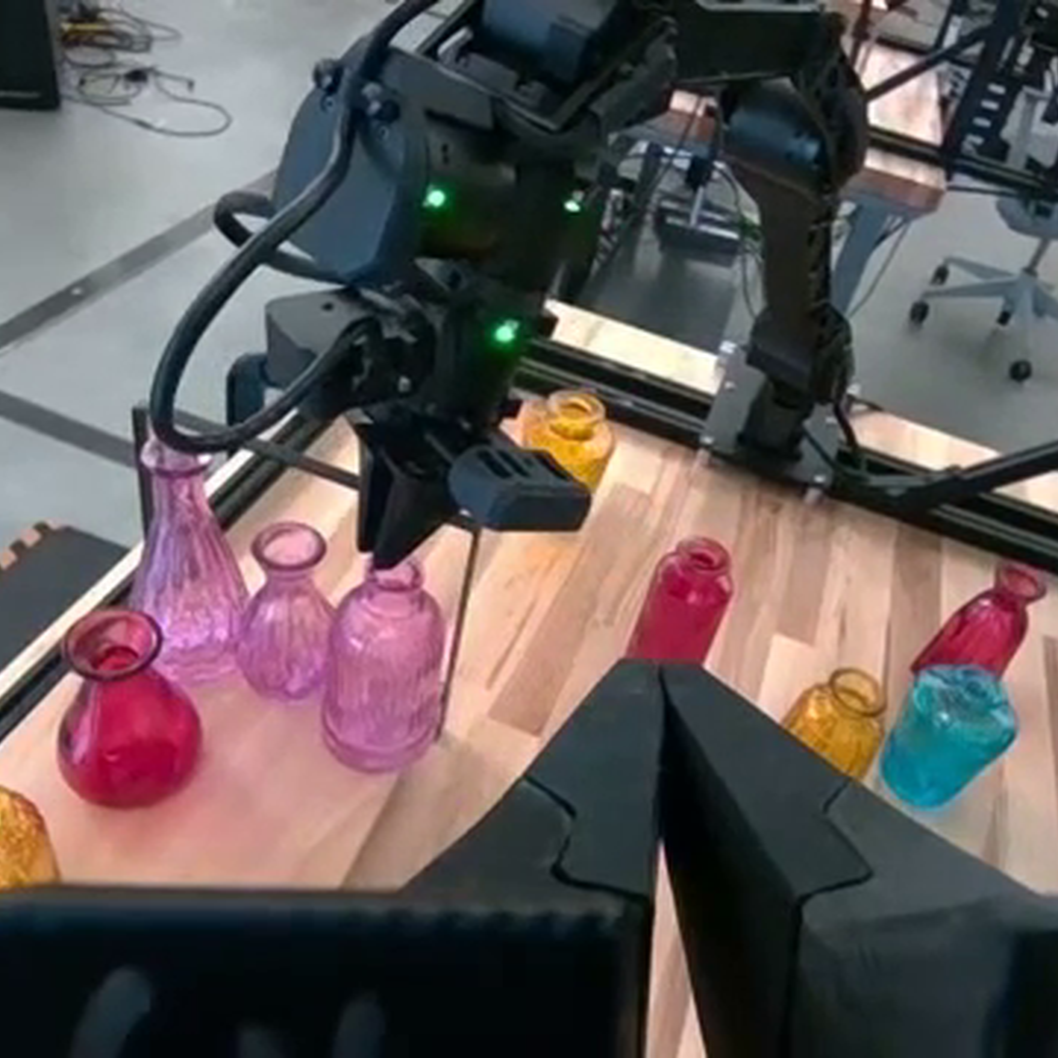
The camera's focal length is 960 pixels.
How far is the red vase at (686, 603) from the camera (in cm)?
59.4
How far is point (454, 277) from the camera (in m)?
0.38
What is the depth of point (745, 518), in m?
0.84
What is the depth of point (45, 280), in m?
2.40
